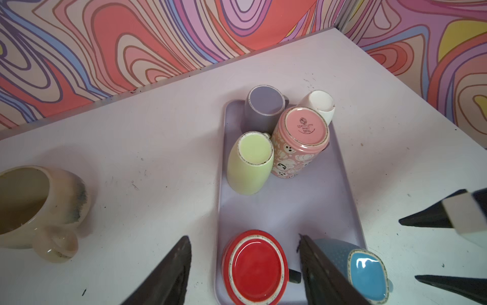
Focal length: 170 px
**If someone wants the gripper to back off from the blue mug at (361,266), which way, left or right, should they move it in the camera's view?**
left

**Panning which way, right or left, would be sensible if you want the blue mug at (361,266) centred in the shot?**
right

